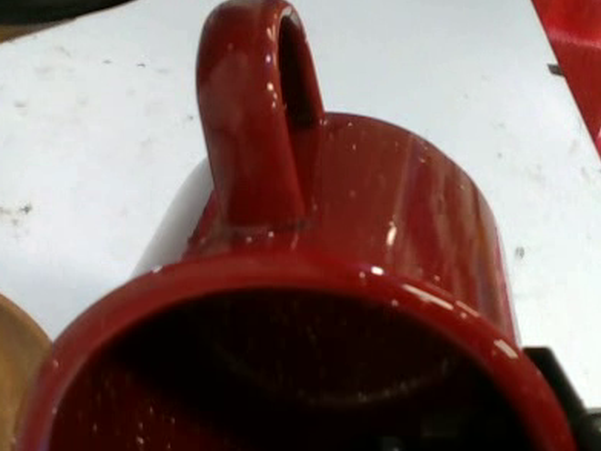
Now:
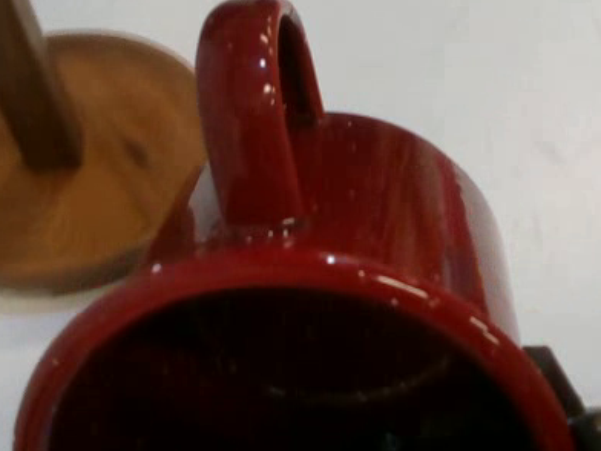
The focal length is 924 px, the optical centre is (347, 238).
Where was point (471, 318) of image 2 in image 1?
moved
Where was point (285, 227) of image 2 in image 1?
moved
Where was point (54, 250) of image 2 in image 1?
out of view
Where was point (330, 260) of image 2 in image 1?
moved
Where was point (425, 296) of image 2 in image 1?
moved
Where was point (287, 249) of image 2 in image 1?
moved
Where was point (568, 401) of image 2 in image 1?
on the gripper
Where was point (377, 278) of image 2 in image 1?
moved
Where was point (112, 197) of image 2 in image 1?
out of view
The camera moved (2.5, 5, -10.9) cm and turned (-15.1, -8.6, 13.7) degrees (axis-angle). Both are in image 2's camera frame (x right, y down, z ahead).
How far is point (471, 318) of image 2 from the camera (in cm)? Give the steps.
In image 1: it moved, so can't triangulate
Depth by eye ~ 12.8 cm
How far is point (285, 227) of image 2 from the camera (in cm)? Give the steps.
In image 1: it moved, so can't triangulate
Depth by eye ~ 13.3 cm
